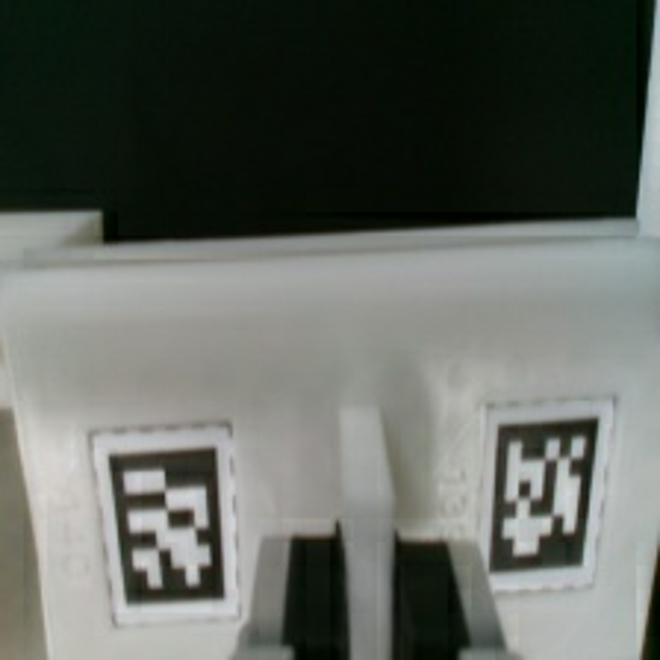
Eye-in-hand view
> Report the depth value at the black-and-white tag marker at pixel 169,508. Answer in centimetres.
11.9
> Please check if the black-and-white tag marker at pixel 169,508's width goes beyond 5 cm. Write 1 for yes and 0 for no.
0
